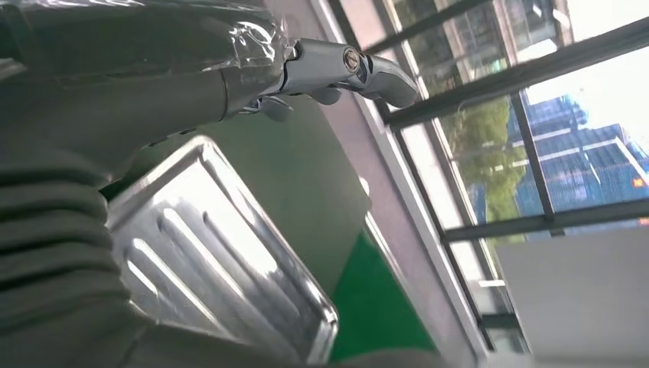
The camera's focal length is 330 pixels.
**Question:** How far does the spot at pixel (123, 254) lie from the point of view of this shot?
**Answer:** 28.5 centimeters.

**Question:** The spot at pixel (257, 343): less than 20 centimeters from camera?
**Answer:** Nope.

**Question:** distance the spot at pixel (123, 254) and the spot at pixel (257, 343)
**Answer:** 18.5 centimeters.

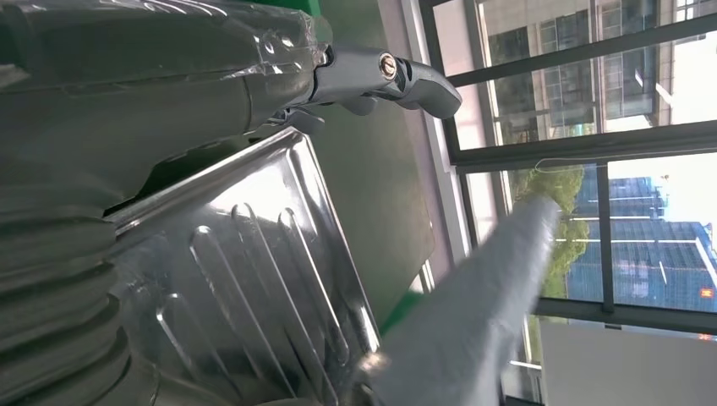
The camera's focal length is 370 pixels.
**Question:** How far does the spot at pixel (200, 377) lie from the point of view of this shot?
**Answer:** 26.7 centimeters.

